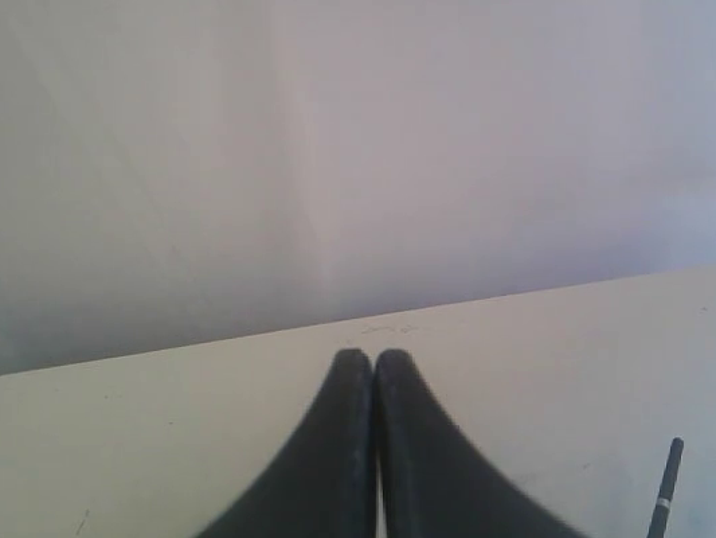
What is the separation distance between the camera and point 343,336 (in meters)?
0.83

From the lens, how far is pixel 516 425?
640 millimetres

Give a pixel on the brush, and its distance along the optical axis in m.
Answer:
(660, 510), 0.491 m

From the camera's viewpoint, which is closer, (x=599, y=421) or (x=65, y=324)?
(x=599, y=421)

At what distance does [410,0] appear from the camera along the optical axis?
0.65m

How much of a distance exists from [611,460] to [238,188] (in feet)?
1.66

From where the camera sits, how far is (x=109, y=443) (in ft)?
2.63

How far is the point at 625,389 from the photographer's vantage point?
2.086 ft

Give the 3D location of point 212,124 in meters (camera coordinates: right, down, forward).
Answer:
(-0.170, -0.169, 0.768)

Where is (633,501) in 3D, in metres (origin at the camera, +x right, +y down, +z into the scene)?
(0.220, 0.185, 0.547)

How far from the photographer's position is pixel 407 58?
0.69 metres

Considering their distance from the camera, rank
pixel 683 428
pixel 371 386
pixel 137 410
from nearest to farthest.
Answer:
1. pixel 371 386
2. pixel 683 428
3. pixel 137 410

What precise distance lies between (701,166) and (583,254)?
0.17 meters

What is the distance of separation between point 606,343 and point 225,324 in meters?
0.53

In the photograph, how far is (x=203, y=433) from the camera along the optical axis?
0.77 meters

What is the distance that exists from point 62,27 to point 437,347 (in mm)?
553

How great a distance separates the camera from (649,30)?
646mm

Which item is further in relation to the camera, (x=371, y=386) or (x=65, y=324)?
(x=65, y=324)
